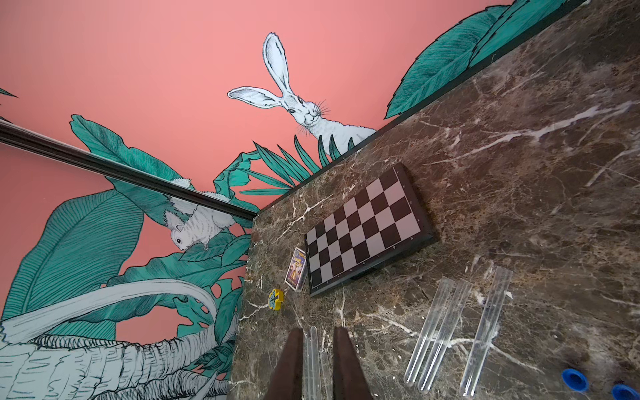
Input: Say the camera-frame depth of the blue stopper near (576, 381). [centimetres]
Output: 20.3 cm
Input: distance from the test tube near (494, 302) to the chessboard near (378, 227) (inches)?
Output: 7.1 in
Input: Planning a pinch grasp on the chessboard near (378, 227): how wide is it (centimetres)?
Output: 14.1 cm
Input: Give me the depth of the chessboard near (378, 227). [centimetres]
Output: 39.6 cm
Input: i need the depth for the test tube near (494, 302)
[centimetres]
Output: 26.8 cm
